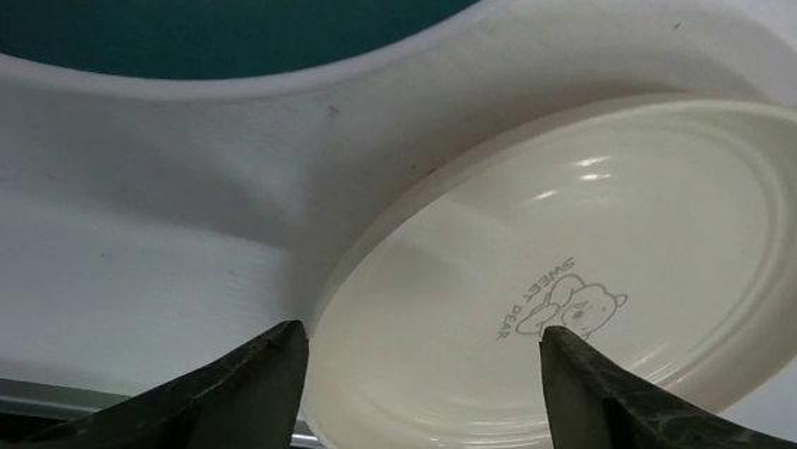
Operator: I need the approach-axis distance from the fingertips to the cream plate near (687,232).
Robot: Approx. 0.056 meters.
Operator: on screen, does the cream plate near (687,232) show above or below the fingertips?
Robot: Above.
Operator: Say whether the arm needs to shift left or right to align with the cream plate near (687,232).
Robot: Right.
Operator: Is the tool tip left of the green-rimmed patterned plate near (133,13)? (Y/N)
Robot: N.
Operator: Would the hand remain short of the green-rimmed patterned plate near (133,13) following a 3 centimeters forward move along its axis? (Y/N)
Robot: N.
